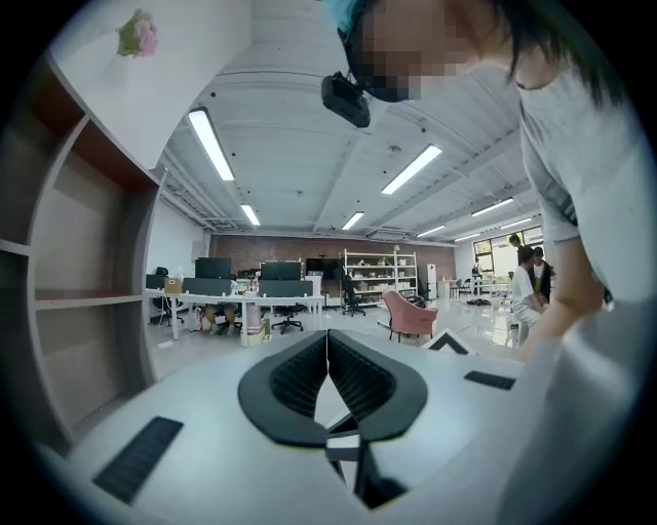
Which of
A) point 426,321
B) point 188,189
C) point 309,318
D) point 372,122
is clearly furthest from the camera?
point 309,318

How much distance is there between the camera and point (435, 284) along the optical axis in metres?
5.049

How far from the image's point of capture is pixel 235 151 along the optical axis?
71.42 inches

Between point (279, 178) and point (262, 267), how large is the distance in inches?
65.52

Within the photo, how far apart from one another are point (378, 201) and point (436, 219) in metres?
2.401

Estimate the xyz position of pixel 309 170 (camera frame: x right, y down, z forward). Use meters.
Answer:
(-0.290, -1.528, 2.454)

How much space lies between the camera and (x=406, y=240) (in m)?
5.241

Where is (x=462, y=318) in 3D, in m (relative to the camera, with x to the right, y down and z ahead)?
(3.160, 1.391, 2.765)

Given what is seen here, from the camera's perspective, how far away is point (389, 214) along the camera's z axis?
13.620 feet

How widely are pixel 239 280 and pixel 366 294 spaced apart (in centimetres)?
392.7

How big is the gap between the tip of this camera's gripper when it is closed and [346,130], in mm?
2077

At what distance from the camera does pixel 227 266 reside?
2.139 m

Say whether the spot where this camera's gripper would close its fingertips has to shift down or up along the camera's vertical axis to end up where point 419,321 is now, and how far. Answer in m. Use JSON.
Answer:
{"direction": "down", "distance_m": 0.794}

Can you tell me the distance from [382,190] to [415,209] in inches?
78.59

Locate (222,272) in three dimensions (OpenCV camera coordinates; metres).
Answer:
(-1.590, 0.208, 2.100)

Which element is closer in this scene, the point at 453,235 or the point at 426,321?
the point at 426,321

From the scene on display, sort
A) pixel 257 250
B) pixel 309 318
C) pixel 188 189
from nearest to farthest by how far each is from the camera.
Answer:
pixel 188 189 < pixel 309 318 < pixel 257 250

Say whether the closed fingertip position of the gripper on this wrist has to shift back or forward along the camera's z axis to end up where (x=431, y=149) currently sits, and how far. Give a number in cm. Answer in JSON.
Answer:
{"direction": "forward", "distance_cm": 125.9}

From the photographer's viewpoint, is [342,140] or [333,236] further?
[333,236]

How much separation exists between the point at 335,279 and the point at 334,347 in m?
4.923

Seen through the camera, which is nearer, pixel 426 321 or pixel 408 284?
pixel 426 321

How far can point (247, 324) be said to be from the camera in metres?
2.069

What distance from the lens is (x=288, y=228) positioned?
485.2 centimetres

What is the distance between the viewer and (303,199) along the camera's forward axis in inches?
134.34

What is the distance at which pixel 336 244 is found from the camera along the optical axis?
16.825 ft

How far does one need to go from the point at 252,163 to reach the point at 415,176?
2.922m

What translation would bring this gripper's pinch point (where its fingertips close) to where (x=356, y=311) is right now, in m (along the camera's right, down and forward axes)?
(0.894, 1.510, 4.285)
